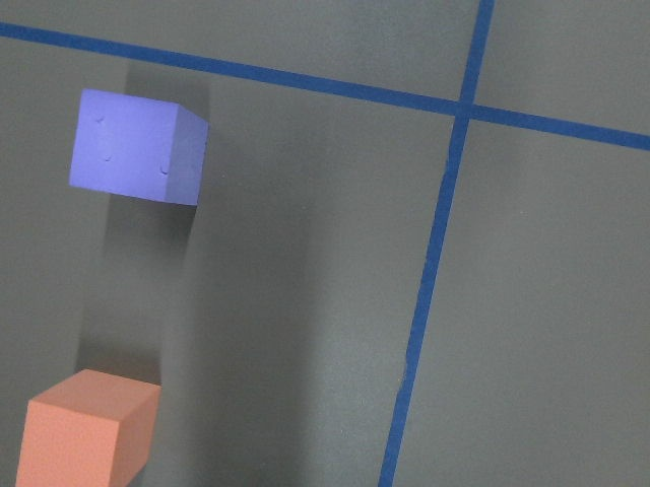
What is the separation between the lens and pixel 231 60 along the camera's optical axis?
1.109 ft

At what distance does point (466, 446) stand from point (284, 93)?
0.950 feet

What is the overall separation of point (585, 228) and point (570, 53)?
0.403ft

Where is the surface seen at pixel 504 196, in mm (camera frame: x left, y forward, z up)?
(-127, 332, 32)

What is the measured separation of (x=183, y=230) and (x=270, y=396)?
0.139m

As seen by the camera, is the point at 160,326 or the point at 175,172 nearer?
the point at 175,172

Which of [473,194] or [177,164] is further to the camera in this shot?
[473,194]

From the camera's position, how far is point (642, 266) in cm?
32.9

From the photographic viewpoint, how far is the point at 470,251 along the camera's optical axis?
33.6 cm

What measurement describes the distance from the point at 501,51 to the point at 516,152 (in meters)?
0.072

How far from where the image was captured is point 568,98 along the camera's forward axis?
1.070 feet

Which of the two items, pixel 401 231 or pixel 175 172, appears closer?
pixel 175 172

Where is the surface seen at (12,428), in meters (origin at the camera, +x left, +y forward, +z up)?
(0.243, 0.362, -0.145)

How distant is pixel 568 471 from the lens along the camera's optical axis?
13.40 inches

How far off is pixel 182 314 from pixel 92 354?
77mm

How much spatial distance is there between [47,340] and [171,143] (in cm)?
19.5

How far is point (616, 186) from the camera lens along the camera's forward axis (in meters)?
0.327

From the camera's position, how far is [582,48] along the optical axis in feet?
1.062

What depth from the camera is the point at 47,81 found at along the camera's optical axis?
13.64 inches

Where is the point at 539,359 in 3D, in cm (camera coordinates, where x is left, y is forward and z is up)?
(-15.5, 33.7, -8.5)

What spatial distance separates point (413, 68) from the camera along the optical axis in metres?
0.331
